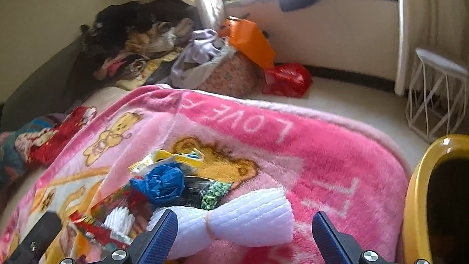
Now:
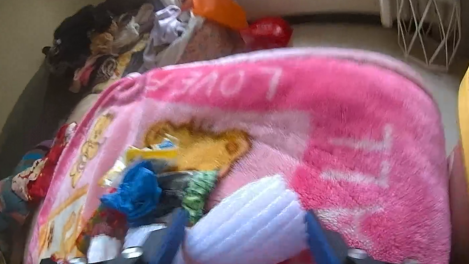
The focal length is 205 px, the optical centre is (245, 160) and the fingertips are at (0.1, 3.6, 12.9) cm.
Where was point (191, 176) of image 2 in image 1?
[211, 182]
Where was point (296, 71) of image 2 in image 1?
[303, 127]
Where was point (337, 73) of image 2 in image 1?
[332, 135]
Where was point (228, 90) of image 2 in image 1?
[249, 127]
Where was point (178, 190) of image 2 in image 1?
[200, 190]
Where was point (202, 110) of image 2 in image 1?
[225, 137]
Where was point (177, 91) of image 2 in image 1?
[208, 116]
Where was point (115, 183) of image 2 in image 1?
[142, 173]
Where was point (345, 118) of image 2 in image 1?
[327, 168]
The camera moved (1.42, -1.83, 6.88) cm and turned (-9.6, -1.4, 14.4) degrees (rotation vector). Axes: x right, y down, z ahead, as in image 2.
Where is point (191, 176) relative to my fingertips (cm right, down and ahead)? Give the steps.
In image 1: (211, 182)
Lens distortion: too large to triangulate
Depth by eye: about 16.3 cm
Right of the camera = (x - centre x) * depth / focal length = (191 - 245) * 16.3 / 205 = -4.3 cm
Down from the camera = (y - centre y) * depth / focal length = (176 - 160) * 16.3 / 205 = 1.3 cm
Offset = (right, down, depth) - fingertips = (-4.3, 1.3, 16.3) - (0.1, 3.6, 12.9) = (-4.4, -2.3, 3.4) cm
Between the fingers? no
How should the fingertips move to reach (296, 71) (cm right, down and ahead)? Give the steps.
In image 1: (303, 127)
Lens distortion: too large to triangulate
Depth by eye: about 19.6 cm
Right of the camera: about 5.4 cm
Down from the camera: about -9.3 cm
Offset = (right, down, depth) - fingertips = (5.4, -9.3, 19.6) - (0.1, 3.6, 12.9) = (5.3, -12.9, 6.7) cm
Between the fingers? no
